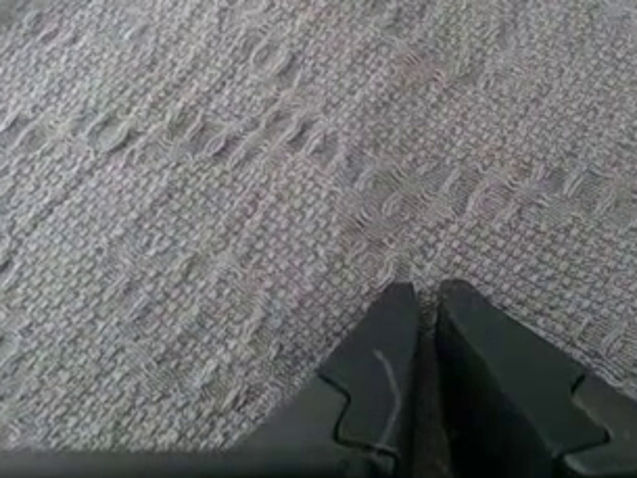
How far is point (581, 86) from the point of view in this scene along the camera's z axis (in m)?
0.11

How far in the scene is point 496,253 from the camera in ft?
0.35

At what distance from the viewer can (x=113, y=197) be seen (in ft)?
0.43

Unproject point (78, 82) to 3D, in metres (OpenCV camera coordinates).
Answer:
(-0.049, -0.032, 0.142)

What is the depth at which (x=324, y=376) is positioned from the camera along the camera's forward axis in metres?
0.07

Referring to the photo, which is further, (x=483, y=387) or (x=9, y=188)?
(x=9, y=188)

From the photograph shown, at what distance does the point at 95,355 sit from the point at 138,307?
0.01 meters

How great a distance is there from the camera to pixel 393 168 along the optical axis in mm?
118

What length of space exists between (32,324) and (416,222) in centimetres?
7.1

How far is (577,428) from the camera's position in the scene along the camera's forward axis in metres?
0.06

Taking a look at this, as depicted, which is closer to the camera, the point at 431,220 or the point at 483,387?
the point at 483,387

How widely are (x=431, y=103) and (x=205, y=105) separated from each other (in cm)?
4.4

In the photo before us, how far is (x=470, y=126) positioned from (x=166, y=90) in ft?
0.20

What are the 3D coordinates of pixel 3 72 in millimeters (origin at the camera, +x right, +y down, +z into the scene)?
(-66, -36, 147)

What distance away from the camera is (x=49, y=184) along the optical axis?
0.14 m

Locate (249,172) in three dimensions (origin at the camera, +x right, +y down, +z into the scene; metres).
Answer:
(-0.012, -0.012, 0.125)

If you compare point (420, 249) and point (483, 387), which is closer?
point (483, 387)

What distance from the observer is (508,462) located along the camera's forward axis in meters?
0.07

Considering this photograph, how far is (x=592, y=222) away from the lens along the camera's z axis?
0.338 ft

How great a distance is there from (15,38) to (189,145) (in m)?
0.05

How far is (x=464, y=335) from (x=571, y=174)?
38 millimetres
